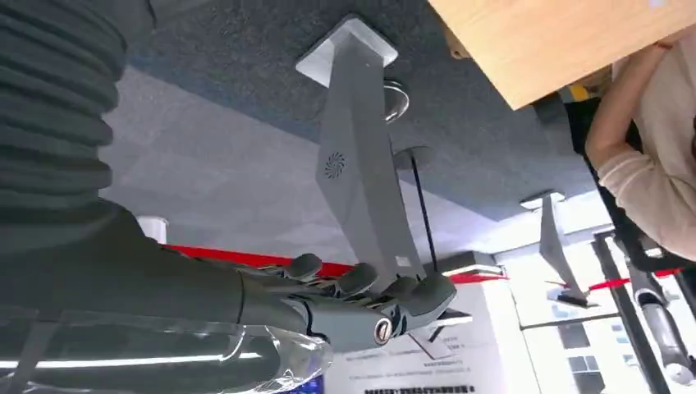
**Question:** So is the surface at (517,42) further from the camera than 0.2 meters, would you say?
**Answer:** Yep

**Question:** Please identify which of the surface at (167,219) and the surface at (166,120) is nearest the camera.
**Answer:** The surface at (166,120)

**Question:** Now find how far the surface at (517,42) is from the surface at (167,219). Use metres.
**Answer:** 2.57 meters

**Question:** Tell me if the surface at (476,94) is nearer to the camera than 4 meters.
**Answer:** Yep

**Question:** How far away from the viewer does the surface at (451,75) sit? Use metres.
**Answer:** 1.57 meters

